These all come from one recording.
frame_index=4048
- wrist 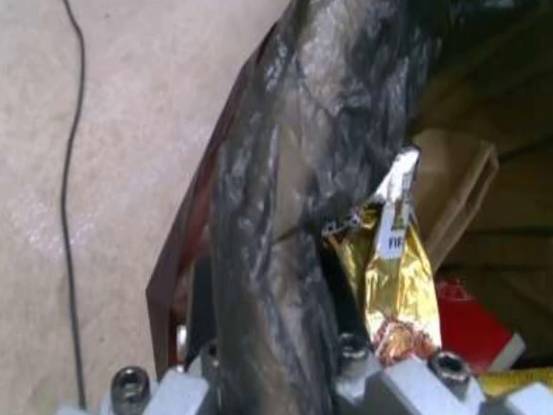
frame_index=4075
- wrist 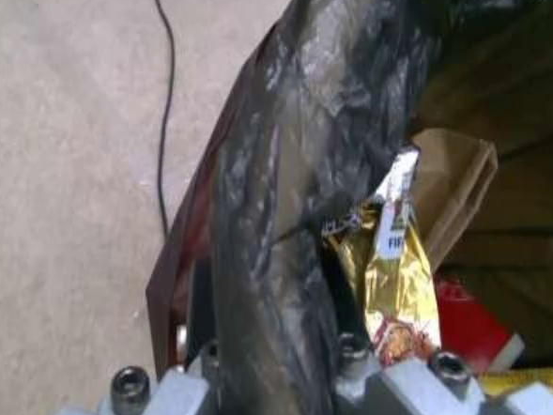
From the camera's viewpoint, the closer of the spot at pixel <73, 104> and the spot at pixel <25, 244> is the spot at pixel <25, 244>.
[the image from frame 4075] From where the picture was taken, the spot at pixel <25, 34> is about 74.5 cm away.
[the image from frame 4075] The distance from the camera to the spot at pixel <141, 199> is 58.1 cm.
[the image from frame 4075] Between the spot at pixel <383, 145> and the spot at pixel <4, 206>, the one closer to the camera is the spot at pixel <383, 145>.
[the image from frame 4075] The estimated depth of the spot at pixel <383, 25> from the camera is 12.5 cm.
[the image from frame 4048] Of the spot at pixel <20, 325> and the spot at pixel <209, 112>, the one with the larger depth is the spot at pixel <209, 112>.
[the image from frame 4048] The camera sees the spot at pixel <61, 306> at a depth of 49.4 cm.
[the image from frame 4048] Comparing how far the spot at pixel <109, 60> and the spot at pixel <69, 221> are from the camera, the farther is the spot at pixel <109, 60>.
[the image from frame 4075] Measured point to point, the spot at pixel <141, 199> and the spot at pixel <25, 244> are 14.9 cm apart.
